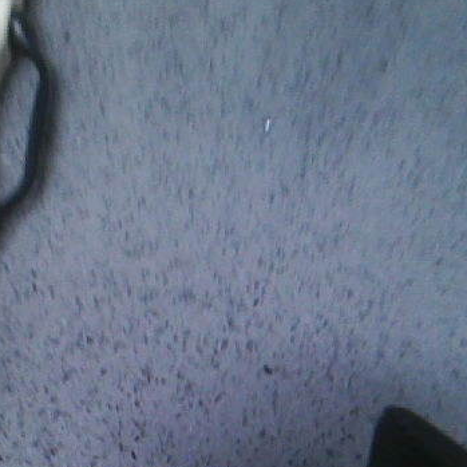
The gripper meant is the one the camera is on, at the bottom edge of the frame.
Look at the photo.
Can you tell me the distance from the gripper's fingers to the black loop handle @ (14,121)? A rough figure will do. Spell it out.
Twenty-two centimetres

